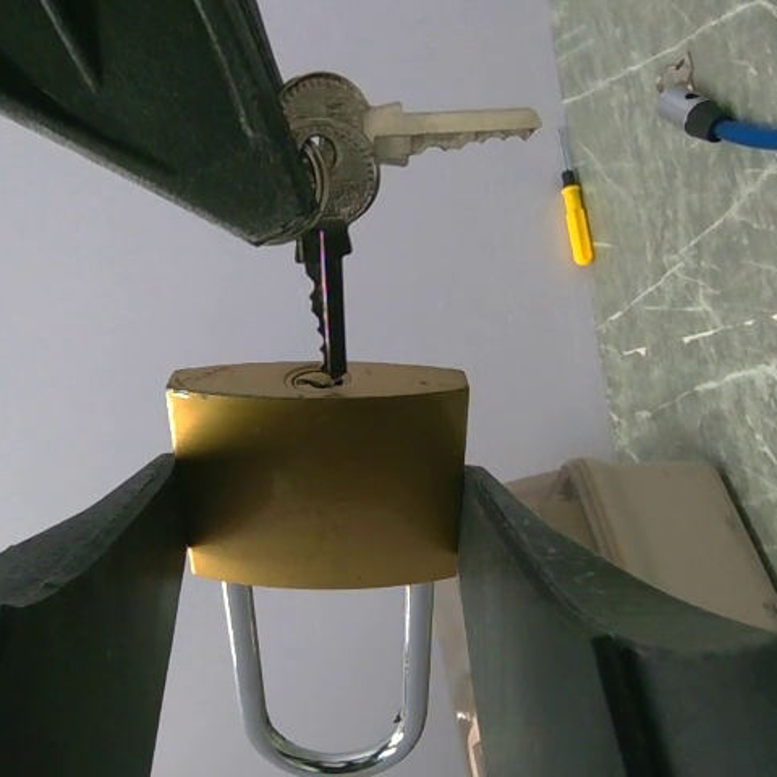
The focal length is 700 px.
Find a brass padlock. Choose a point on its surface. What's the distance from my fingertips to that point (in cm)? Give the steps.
Where the fingertips would meet: at (330, 475), depth ≈ 14.9 cm
Brass padlock: at (316, 468), depth ≈ 12.7 cm
Ahead = object depth − fingertip depth = 12.7 − 14.9 = -2.2 cm
Right of the fingertips ≈ -0.2 cm
Down from the fingertips ≈ -0.4 cm
Straight-line distance = √(ahead² + right² + down²) = √((-2.2)² + (-0.2)² + (-0.4)²) = 2.2 cm
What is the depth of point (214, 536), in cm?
13.4
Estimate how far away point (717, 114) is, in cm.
46.6
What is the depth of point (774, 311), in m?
0.45
